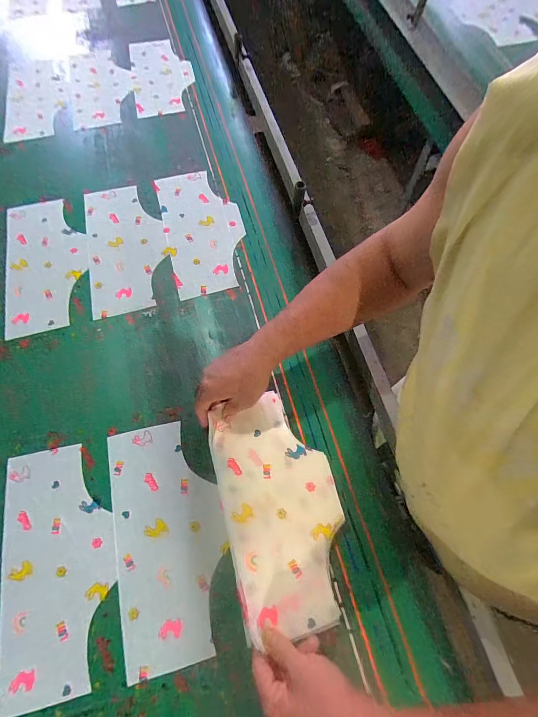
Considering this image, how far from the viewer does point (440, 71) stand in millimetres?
1030

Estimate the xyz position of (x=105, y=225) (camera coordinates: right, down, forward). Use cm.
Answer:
(-33.4, -27.1, 68.3)

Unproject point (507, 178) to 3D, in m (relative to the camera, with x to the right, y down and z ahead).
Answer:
(0.154, -0.116, 0.216)

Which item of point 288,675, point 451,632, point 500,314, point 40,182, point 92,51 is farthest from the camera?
point 92,51

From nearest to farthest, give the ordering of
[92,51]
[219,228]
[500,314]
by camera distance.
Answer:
[500,314] → [219,228] → [92,51]

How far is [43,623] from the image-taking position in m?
0.438

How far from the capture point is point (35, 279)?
0.642 meters

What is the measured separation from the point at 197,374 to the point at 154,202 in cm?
39.3

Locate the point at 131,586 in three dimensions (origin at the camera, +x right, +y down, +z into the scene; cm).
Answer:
(-18.5, 30.7, 45.1)

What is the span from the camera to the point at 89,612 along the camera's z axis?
44.0cm

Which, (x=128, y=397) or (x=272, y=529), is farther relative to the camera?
(x=128, y=397)

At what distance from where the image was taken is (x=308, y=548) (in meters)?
0.451

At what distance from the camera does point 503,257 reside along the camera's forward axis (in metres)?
0.229

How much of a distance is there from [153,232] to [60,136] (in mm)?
382

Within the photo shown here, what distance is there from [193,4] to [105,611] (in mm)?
1468

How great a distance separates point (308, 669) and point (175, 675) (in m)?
0.178

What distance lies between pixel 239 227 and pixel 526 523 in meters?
0.625

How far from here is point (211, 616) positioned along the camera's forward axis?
438 mm

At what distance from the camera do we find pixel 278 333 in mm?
453

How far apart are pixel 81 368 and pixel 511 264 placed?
0.597m

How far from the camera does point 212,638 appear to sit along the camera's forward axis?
0.430 meters

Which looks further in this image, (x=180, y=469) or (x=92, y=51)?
(x=92, y=51)
